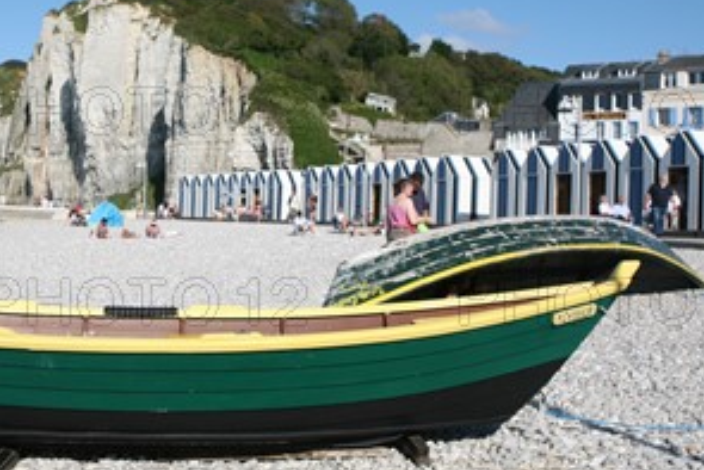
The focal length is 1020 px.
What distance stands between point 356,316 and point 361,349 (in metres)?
0.82

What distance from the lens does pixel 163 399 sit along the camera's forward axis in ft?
27.1

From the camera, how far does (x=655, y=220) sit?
32.5 meters

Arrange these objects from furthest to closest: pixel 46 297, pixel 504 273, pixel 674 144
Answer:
pixel 674 144
pixel 46 297
pixel 504 273

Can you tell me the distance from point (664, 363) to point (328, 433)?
5.66 meters

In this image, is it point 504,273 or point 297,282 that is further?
point 297,282

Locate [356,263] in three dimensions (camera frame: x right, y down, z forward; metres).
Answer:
(0.04, 0.37, 13.35)

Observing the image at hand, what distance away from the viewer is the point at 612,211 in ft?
100

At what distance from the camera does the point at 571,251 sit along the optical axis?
1410 cm

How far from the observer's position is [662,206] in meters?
32.0

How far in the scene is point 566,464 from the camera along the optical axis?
8980mm

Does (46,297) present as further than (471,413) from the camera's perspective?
Yes

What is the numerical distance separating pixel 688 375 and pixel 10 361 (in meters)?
7.72

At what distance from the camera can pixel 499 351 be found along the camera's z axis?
9071 mm

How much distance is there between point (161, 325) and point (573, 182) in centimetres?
2771

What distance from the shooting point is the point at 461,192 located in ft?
131

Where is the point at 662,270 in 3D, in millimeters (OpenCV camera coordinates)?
(5133, 576, 18024)

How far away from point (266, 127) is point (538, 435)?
64.7 meters

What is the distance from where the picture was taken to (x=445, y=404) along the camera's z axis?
9.13 metres

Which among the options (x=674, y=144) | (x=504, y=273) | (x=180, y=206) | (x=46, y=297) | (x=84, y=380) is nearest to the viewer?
(x=84, y=380)

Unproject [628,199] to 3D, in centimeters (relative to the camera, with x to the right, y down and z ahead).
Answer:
(879, -119, 3429)

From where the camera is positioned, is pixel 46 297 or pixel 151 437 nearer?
pixel 151 437

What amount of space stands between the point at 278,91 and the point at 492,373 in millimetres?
70505
